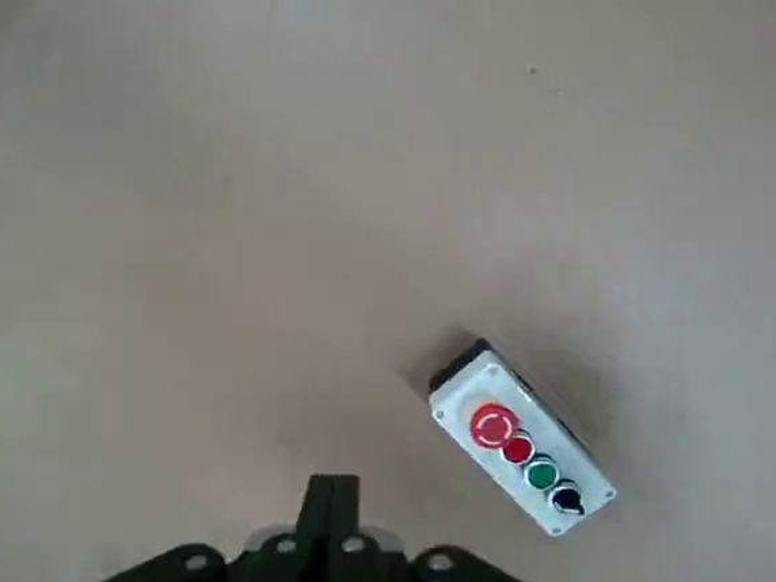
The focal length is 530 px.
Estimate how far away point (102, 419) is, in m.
0.540
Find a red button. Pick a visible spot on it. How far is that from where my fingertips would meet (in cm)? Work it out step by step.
Where the fingertips would meet: at (336, 503), depth ≈ 15.6 cm
Red button: at (493, 421), depth ≈ 41.8 cm
Forward = object depth - fingertip depth = 41.8 - 15.6 = 26.2 cm
Right of the fingertips ≈ 11.0 cm
Down from the fingertips ≈ 1.9 cm
Total distance = √(forward² + right² + down²) = √(26.2² + 11.0² + 1.9²) = 28.5 cm
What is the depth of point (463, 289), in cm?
47.7
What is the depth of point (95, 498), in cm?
57.0
